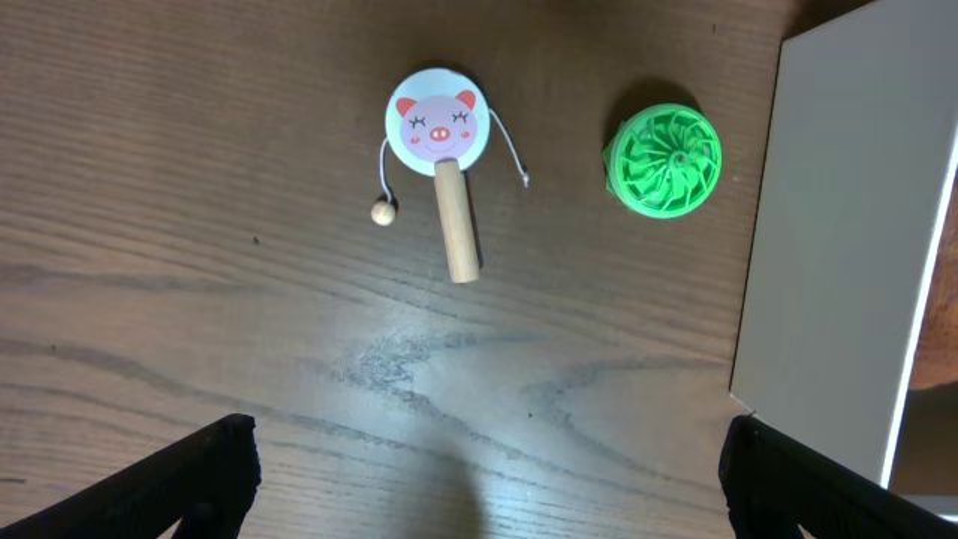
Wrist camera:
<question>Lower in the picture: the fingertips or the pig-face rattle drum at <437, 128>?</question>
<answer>the fingertips</answer>
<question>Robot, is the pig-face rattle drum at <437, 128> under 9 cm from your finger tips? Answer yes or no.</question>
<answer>no</answer>
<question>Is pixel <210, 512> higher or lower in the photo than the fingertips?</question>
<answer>lower</answer>
